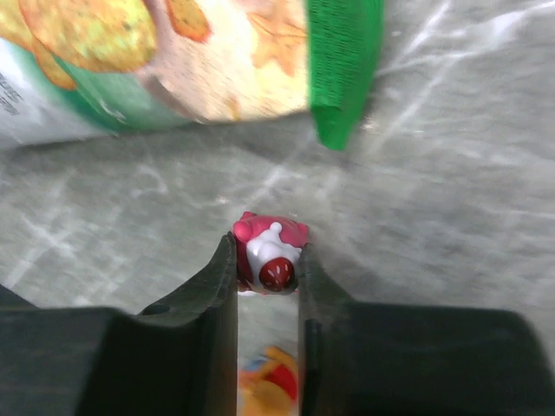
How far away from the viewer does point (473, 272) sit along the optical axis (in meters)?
0.169

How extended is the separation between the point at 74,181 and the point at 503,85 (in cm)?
24.9

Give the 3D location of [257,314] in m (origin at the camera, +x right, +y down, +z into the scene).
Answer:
(-0.007, 0.029, 0.091)

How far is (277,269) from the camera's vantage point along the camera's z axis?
10.5 centimetres

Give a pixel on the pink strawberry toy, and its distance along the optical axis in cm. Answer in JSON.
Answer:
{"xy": [270, 235], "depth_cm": 14.2}

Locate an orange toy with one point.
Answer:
[269, 390]

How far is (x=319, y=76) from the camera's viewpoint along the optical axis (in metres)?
0.107

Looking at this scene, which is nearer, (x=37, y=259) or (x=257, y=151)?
(x=257, y=151)

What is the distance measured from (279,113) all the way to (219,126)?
90mm

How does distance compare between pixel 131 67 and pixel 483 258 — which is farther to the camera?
pixel 483 258

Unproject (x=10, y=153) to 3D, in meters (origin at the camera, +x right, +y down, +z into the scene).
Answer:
(-0.185, -0.036, 0.228)

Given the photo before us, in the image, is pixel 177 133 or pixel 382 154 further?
pixel 177 133

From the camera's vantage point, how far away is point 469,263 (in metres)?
0.169

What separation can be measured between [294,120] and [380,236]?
76 millimetres

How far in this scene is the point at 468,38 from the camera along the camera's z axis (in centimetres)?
16.0

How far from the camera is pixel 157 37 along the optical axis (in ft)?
0.352

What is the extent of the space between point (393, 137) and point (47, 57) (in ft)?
0.489

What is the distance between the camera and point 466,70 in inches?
6.36

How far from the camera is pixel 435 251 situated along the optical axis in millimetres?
172
